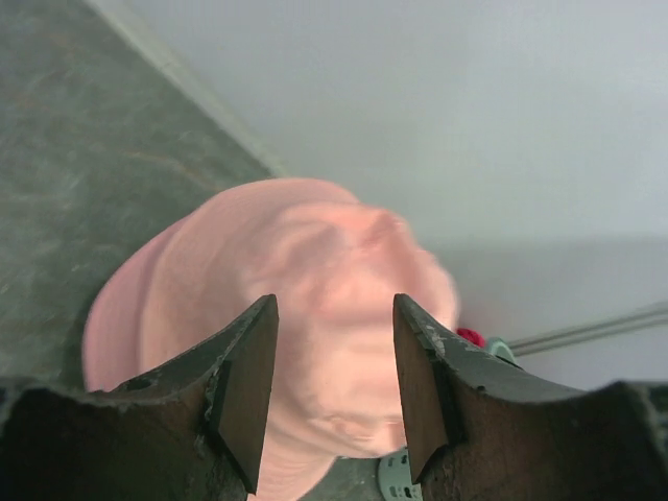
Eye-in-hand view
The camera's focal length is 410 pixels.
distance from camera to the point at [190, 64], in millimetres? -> It's 532 mm away.
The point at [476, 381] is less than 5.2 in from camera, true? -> Yes.
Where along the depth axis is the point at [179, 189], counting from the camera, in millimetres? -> 476 mm from the camera.
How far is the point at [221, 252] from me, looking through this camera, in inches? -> Roughly 10.3 in from the viewpoint.
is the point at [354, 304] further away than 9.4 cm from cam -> Yes.
